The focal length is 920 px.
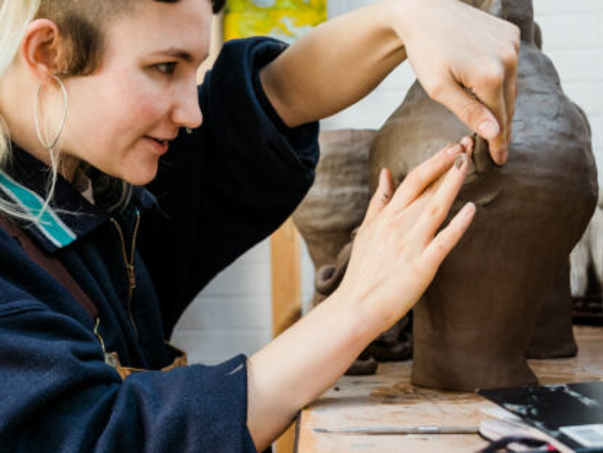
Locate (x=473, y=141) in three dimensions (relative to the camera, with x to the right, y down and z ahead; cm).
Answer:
(19, -9, 103)

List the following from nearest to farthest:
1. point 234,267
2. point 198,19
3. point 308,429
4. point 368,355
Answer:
point 308,429
point 198,19
point 368,355
point 234,267

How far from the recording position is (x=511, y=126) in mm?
1067

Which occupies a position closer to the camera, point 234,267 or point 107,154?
point 107,154

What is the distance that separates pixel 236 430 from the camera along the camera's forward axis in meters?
0.82

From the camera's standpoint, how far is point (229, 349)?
2857 millimetres

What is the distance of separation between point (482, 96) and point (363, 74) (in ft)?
0.89

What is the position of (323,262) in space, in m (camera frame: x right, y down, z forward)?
(0.04, 0.08, 1.94)

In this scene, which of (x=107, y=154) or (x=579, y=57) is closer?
(x=107, y=154)

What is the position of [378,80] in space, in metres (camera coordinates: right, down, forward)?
(0.10, -0.20, 1.27)

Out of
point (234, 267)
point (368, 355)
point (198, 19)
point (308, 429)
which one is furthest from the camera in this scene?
point (234, 267)

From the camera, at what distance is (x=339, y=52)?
4.05 ft

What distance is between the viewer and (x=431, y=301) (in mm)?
1143

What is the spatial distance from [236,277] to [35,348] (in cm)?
203

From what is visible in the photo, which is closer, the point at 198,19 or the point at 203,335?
the point at 198,19

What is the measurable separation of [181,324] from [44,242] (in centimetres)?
184

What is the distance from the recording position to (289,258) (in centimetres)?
282

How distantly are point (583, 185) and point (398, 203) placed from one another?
0.26m

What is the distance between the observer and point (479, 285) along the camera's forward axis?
1102 mm

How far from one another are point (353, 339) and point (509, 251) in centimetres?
28

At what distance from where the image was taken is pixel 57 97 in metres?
1.05

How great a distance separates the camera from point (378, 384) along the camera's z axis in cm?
122

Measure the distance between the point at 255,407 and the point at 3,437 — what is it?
23 centimetres
